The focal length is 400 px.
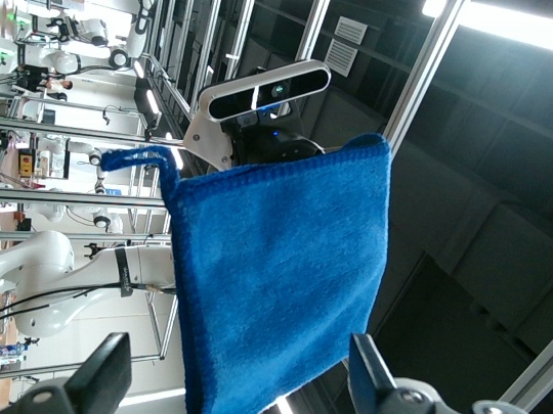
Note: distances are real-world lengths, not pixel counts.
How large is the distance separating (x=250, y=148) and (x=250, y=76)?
7.0 centimetres

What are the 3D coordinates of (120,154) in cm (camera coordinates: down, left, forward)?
(-1.6, 4.9, 12.4)

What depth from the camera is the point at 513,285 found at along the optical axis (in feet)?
7.45

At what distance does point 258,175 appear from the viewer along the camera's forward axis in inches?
5.21

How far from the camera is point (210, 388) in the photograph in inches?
5.47

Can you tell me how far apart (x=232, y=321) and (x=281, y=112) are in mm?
276

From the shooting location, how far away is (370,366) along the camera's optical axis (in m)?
0.13

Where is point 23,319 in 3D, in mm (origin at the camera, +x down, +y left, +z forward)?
(229, 514, 782)

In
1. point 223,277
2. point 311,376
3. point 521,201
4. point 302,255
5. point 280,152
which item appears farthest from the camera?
point 521,201

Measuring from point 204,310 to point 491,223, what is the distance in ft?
8.57

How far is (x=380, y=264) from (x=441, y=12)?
0.91 metres

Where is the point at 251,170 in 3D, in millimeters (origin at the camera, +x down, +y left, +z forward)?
(-12, 8, 132)

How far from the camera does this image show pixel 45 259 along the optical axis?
0.87 m

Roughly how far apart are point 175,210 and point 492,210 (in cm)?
262.1

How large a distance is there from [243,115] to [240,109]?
14mm

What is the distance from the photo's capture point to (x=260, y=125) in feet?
1.25

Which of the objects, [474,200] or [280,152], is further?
[474,200]

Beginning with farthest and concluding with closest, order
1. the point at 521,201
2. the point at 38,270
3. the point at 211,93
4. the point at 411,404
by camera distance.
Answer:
the point at 521,201 → the point at 38,270 → the point at 211,93 → the point at 411,404

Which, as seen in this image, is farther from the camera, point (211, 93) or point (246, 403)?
point (211, 93)

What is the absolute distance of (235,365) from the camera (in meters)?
0.14

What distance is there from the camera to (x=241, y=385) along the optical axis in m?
0.15

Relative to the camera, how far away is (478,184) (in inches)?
98.56
